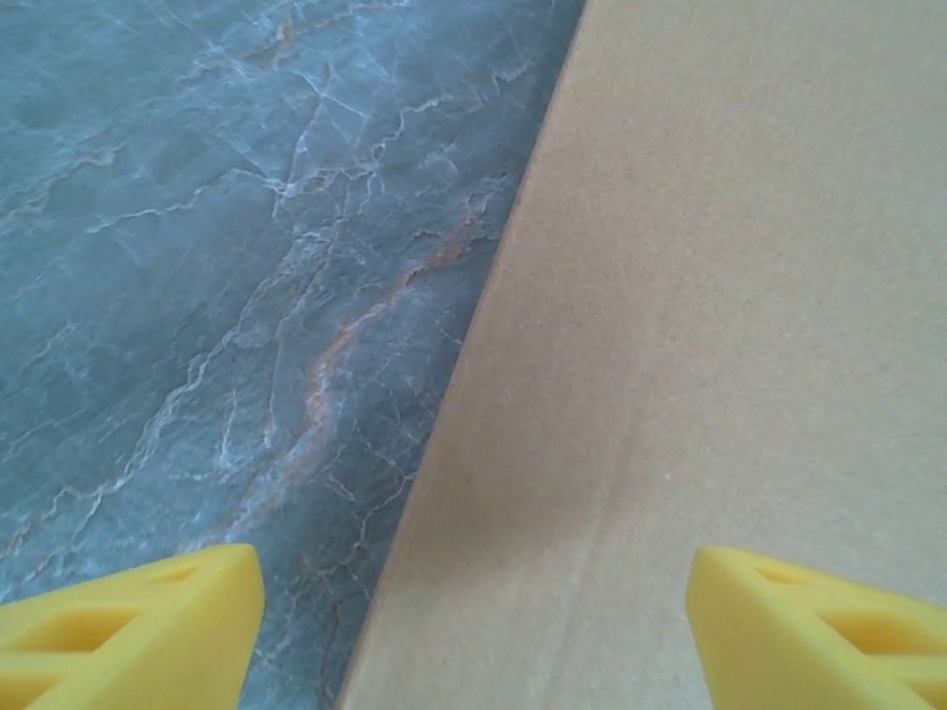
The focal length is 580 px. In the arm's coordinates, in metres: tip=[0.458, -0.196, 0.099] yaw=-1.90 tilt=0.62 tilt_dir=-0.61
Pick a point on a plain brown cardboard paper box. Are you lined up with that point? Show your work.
Plain brown cardboard paper box: pixel (705, 358)
Spot straight below the gripper: (443, 534)
Offset right in the picture ≈ 0.065 m
Offset up in the picture ≈ 0.040 m
Picture right, in the arm's axes = (cos(yaw), sin(yaw)) = (cos(-1.90), sin(-1.90)) = (-0.323, -0.946)
Picture up, in the arm's axes = (-sin(yaw), cos(yaw)) = (0.946, -0.323)
Move = offset right × picture right + offset up × picture up = 0.065 × (-0.323, -0.946) + 0.040 × (0.946, -0.323) = (0.017, -0.074) m
New position = tip + move = (0.458, -0.196) + (0.017, -0.074) = (0.475, -0.270) m
Distance to move = √(0.017² + (-0.074)²) = 0.076 m
Lined up (within 0.02 m)? 0.076 ≥ 0.02, so no
